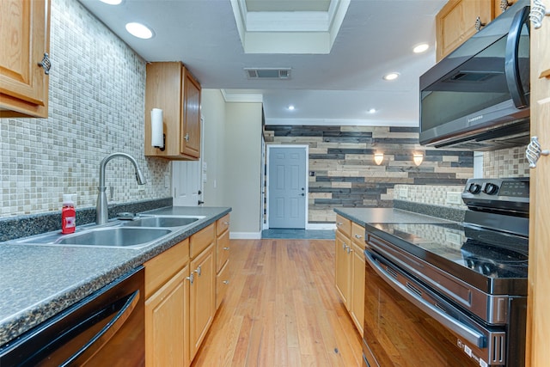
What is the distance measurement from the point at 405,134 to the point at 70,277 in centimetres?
649

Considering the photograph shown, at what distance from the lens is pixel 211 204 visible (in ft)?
12.8

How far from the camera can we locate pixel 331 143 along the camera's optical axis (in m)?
5.86

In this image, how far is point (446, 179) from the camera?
5891mm

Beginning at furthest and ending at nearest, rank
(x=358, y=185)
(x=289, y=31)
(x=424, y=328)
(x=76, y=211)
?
(x=358, y=185), (x=289, y=31), (x=76, y=211), (x=424, y=328)

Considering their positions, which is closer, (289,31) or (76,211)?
(76,211)

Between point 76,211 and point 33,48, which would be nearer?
point 33,48

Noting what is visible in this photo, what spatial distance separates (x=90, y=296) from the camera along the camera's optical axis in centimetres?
63

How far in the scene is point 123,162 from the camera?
5.88 ft

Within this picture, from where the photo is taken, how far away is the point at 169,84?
2.09 metres

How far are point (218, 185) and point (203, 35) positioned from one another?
2.86m

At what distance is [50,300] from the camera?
520 millimetres

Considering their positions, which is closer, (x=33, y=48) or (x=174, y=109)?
(x=33, y=48)

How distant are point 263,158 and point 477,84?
4.44 m

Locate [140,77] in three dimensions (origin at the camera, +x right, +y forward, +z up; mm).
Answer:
(-1099, 2008, 864)

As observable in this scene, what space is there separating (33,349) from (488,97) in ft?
5.07

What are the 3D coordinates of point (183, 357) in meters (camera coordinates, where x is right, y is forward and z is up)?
(-0.48, 1.28, -0.90)

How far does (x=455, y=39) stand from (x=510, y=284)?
4.64 ft

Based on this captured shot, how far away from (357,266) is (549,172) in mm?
1342

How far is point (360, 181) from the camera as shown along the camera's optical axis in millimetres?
5859

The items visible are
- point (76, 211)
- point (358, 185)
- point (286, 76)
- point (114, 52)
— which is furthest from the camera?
point (358, 185)

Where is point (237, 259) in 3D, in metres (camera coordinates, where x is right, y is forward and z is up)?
(-0.54, 3.53, -1.10)

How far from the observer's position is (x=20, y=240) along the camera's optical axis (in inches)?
39.4
